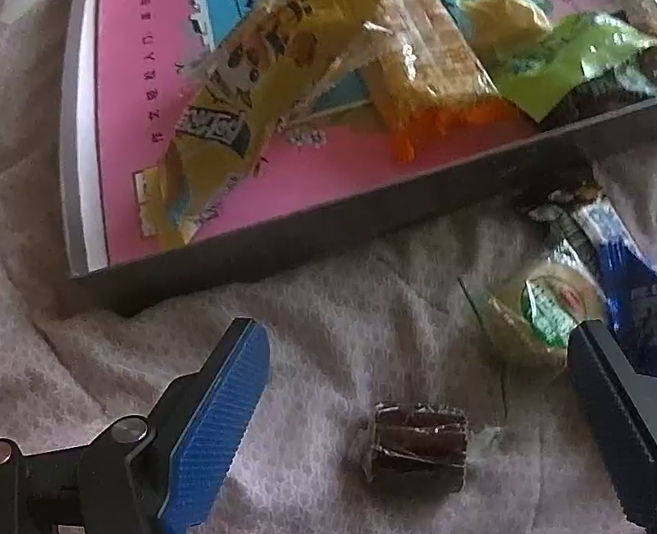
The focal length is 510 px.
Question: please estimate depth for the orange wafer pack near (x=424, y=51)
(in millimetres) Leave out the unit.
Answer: 180

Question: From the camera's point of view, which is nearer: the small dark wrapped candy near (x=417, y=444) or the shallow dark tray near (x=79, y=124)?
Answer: small dark wrapped candy

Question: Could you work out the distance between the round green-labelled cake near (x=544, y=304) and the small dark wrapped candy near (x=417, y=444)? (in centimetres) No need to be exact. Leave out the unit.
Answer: 6

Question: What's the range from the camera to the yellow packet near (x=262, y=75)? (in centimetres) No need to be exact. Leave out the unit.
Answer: 14

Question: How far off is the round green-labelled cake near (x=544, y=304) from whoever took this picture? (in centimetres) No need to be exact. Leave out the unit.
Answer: 15

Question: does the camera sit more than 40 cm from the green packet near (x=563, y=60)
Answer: Nope.

